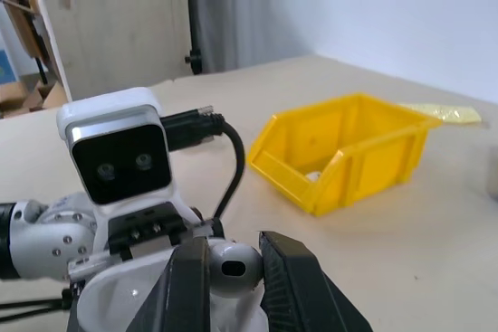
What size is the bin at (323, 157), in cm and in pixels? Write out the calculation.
Real size ≈ 17.8 cm
Opposite edges: (261, 174), (427, 130)
Size in pixels = √((427 - 261)² + (174 - 130)²) = 172 px
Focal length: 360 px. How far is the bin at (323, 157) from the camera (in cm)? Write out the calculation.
Depth = focal length · real size / size in pixels = 360 · 17.8 / 172 = 37.3 cm
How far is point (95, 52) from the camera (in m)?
1.028
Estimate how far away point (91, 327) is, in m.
0.115
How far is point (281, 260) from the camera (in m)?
0.077
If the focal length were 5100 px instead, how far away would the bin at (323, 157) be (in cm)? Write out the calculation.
Depth = focal length · real size / size in pixels = 5100 · 17.8 / 172 = 527.8 cm
